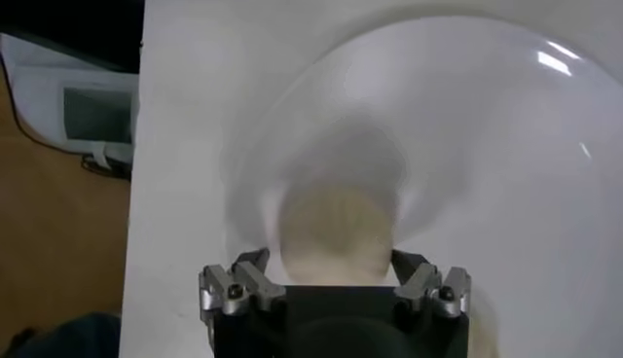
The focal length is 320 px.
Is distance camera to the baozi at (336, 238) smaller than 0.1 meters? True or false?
false
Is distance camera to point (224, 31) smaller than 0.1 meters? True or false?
false
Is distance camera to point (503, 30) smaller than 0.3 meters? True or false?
true
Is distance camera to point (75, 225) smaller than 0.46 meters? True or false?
false
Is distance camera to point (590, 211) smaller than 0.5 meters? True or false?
true
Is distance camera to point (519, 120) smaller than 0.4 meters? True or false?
true
